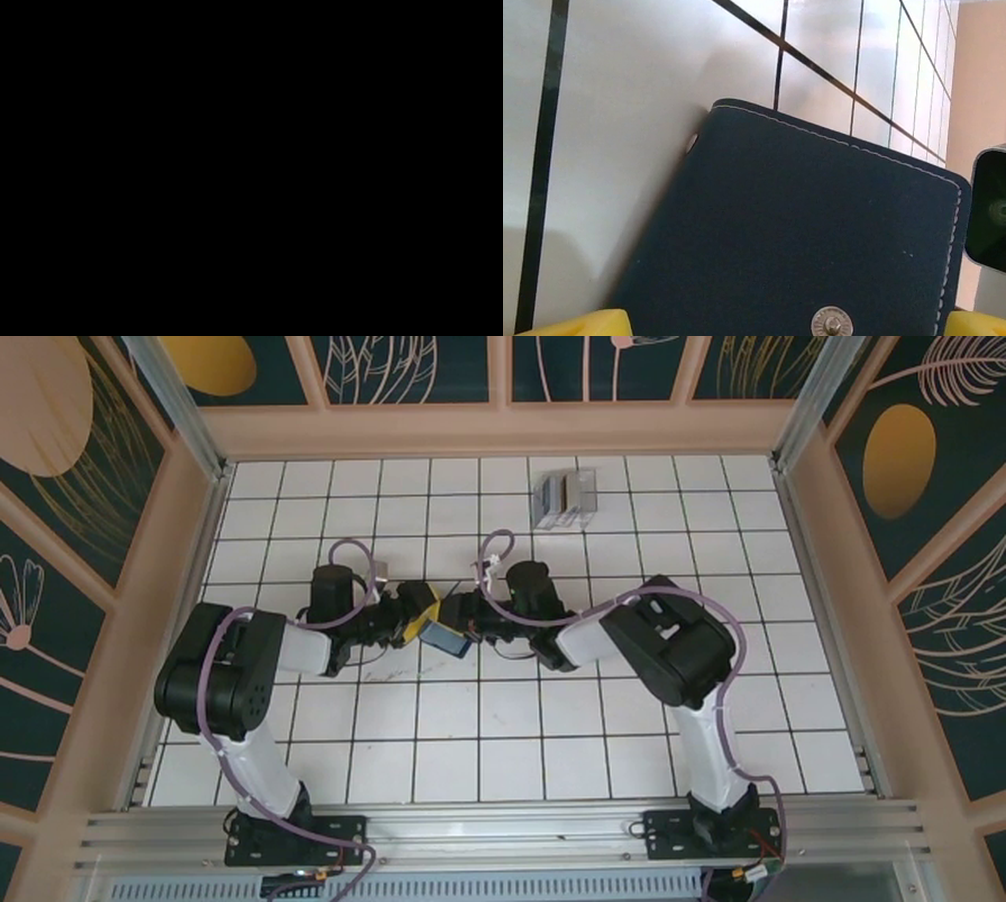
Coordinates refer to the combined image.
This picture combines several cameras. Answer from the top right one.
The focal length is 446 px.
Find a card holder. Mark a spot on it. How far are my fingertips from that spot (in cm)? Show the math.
Where the fingertips would meet: at (788, 331), depth ≈ 9.4 cm
Card holder: at (795, 236), depth ≈ 10.7 cm
Ahead = object depth - fingertip depth = 10.7 - 9.4 = 1.3 cm
Right of the fingertips ≈ 0.2 cm
Down from the fingertips ≈ -1.8 cm
Straight-line distance = √(ahead² + right² + down²) = √(1.3² + 0.2² + (-1.8)²) = 2.2 cm
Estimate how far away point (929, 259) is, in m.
0.11
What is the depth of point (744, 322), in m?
0.10
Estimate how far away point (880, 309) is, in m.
0.10
